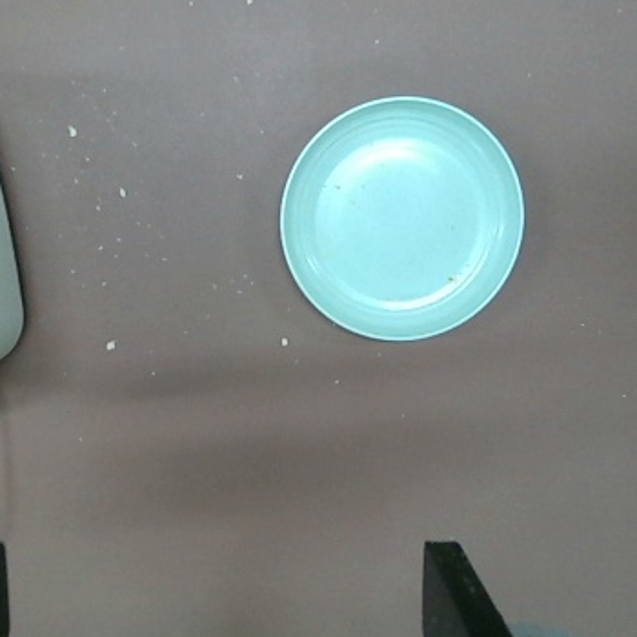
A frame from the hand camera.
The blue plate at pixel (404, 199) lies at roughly 58.9 centimeters from the camera.
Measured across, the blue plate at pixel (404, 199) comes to 19.8 centimeters.
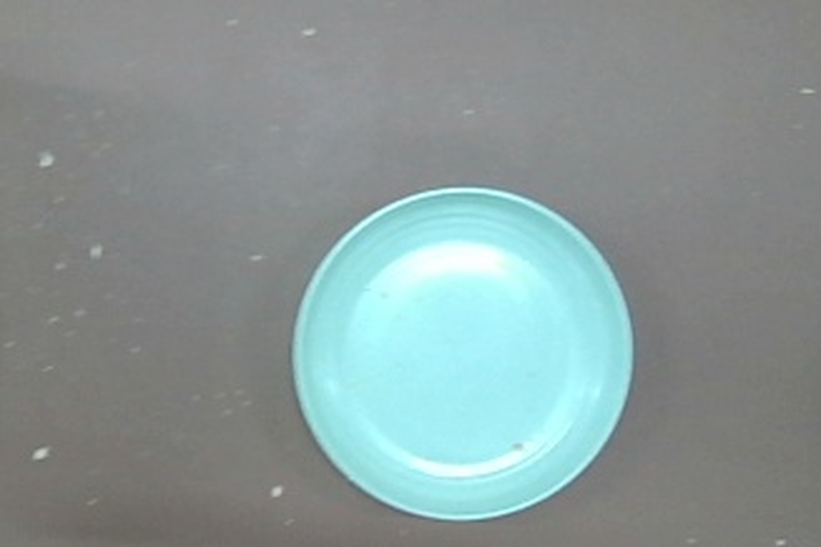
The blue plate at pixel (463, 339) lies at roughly 59.6 centimeters from the camera.
